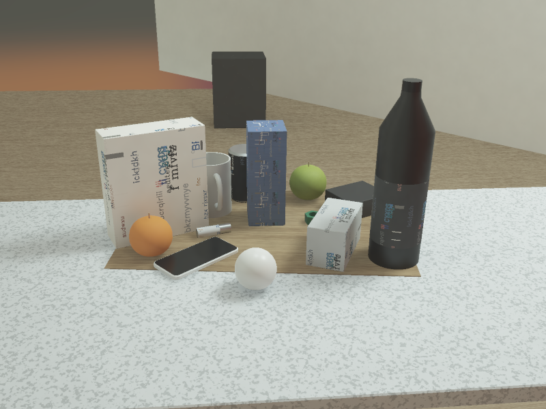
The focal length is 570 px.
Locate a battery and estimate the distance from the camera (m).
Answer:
(213, 230), 1.063 m

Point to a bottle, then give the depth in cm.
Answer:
(401, 180), 90.0 cm

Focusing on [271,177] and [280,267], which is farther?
[271,177]

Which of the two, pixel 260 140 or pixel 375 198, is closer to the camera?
pixel 375 198

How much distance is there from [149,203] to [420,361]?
536mm

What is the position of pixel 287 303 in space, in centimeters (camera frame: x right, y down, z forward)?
(2.2, 15.2, 87.2)

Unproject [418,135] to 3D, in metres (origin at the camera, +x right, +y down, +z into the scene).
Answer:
(0.222, -0.105, 0.870)

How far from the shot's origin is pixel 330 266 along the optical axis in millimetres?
959

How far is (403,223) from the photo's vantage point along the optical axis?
929 mm

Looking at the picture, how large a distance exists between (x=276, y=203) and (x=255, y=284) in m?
0.253

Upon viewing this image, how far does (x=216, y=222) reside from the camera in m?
1.123

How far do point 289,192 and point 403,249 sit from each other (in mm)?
378

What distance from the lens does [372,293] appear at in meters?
0.900

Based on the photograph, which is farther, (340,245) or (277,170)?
(277,170)

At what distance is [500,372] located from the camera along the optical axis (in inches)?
28.90

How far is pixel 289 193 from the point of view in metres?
1.261

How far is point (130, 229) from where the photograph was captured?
3.236ft

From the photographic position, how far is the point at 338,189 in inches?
46.53

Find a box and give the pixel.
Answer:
(334,234)

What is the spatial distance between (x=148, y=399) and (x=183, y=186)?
0.445 metres
